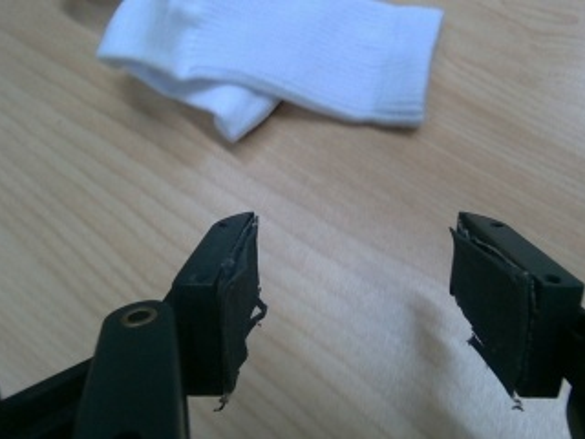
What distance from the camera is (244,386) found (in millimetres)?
130

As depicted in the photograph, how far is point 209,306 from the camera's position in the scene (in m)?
0.071

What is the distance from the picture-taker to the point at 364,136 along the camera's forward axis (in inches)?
6.56

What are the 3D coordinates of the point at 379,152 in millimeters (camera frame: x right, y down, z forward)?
(36, -28, 162)

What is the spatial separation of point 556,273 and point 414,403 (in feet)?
0.229

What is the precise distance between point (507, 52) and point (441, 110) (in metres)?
0.048

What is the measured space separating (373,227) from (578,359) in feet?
0.285

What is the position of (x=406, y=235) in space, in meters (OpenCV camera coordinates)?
(0.042, 0.006, 0.144)

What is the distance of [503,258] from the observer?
77 millimetres

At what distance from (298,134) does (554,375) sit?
130 mm

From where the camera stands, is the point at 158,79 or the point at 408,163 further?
the point at 158,79

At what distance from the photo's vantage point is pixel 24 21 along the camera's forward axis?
0.781 ft

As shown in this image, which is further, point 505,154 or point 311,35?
point 311,35

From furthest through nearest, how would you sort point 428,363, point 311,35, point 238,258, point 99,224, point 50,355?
point 311,35, point 99,224, point 50,355, point 428,363, point 238,258

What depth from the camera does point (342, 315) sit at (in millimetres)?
135

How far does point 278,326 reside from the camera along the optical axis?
0.137m

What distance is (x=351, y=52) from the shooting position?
0.604 ft

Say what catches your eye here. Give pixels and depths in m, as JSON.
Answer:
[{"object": "socks", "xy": [300, 55], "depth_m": 0.182}]
